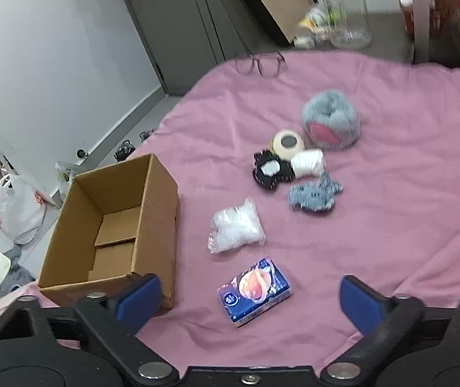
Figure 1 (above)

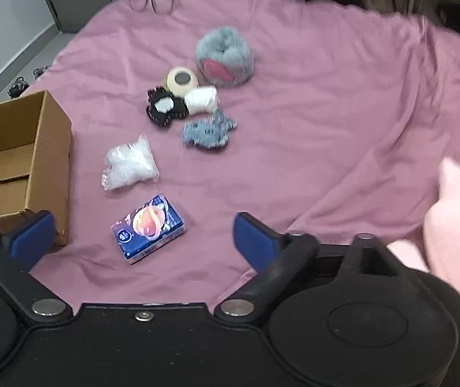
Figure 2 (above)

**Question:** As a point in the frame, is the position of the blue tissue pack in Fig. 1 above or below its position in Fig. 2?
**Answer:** Below

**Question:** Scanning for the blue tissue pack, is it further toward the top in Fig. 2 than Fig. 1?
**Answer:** Yes

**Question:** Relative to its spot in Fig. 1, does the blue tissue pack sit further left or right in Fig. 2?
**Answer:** Left

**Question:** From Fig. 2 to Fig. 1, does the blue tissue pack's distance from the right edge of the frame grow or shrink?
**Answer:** Shrink

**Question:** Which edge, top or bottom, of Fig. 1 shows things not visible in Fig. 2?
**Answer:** Top

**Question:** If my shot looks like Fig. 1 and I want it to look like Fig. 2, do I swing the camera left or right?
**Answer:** Right

